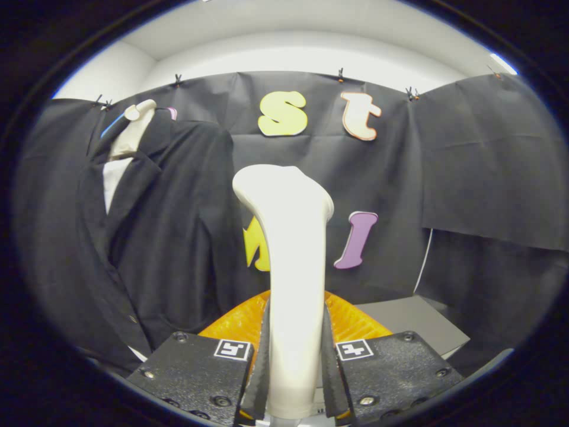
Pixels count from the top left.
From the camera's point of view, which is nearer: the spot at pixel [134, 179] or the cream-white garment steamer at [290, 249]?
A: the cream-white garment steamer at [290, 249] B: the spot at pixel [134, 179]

A: the cream-white garment steamer at [290, 249]

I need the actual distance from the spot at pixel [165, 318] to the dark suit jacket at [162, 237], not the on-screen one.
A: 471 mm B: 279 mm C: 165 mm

C: 165 mm

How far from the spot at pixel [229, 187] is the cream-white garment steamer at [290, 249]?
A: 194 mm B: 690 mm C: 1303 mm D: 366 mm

A: 194 mm

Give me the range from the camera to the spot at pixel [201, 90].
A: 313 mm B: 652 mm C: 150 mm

B: 652 mm

